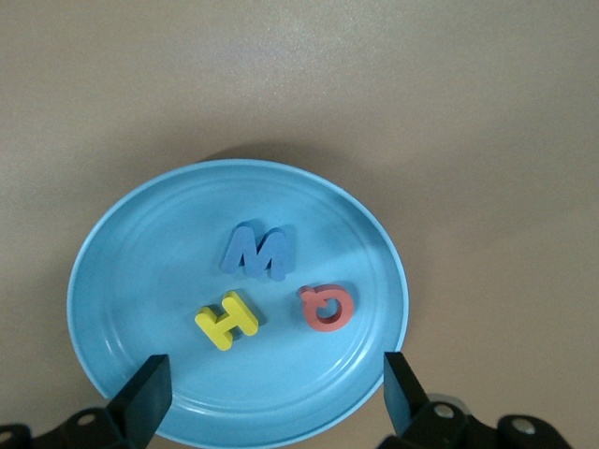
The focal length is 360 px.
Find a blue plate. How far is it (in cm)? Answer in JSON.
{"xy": [287, 381], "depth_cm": 25.4}
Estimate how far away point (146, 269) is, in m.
0.22
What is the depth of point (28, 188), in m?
0.20
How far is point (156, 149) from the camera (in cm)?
20.2
